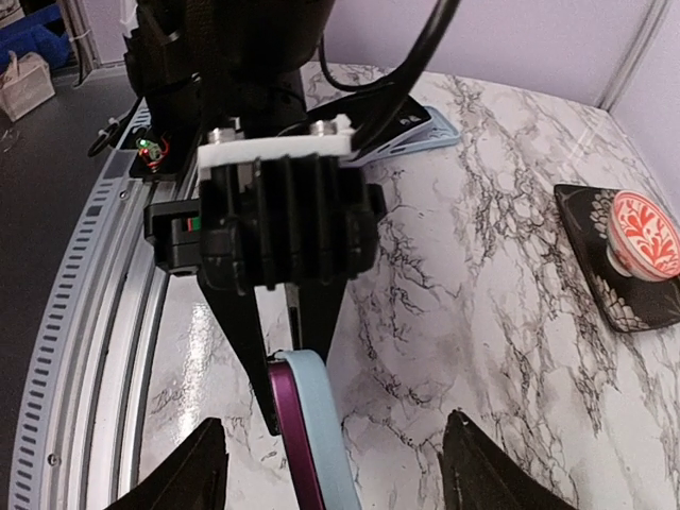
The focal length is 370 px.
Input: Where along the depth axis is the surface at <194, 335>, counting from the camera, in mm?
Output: 279 mm
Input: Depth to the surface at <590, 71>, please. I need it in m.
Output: 0.542 m
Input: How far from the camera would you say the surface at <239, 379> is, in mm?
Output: 262 mm
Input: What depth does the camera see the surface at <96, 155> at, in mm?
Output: 393 mm
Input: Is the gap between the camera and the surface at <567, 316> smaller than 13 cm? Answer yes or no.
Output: No
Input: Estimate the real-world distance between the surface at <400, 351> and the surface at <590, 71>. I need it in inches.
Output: 27.0 in
